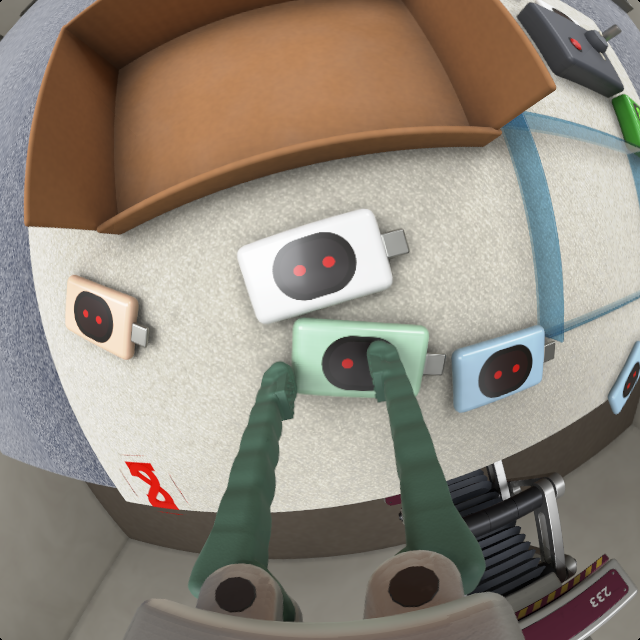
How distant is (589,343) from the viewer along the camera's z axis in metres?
0.18

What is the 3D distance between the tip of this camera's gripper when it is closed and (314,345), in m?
0.02

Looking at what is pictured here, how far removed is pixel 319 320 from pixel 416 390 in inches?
3.28

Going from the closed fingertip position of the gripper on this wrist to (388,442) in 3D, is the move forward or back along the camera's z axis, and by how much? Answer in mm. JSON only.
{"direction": "forward", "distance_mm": 31}

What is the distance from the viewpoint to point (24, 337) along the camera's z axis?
0.667 ft

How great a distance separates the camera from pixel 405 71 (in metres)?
0.14

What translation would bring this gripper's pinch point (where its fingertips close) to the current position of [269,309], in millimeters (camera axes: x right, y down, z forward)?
(-39, -39, -3)

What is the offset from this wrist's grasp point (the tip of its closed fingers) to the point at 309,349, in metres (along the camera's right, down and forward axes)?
(-0.014, -0.014, 0.002)

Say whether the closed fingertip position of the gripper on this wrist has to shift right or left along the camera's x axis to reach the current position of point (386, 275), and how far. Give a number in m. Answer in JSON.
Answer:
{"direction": "right", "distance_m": 0.034}

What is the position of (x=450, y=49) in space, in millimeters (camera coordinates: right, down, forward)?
(100, -207, 116)

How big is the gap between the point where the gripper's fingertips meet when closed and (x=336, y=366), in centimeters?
0.5

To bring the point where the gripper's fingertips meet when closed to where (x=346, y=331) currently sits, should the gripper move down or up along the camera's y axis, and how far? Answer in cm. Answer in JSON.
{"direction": "up", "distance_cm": 2.5}

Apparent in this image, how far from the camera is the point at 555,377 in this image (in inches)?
7.41

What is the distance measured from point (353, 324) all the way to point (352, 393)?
4.7 cm

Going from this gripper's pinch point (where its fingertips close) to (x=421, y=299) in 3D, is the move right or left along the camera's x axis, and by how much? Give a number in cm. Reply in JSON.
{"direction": "right", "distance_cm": 6.2}

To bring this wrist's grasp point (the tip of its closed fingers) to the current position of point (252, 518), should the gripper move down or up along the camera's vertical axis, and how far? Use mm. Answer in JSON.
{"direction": "down", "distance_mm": 22}

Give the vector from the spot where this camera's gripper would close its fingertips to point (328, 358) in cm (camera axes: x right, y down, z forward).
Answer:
(-0.2, -0.8, 0.3)

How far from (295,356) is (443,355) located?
102 millimetres

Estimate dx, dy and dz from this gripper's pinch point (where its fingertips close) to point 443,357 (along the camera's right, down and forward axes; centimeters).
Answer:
(7.9, -0.6, 0.5)

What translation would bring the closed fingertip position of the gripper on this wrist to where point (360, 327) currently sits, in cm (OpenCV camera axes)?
(1.8, -2.8, -0.1)
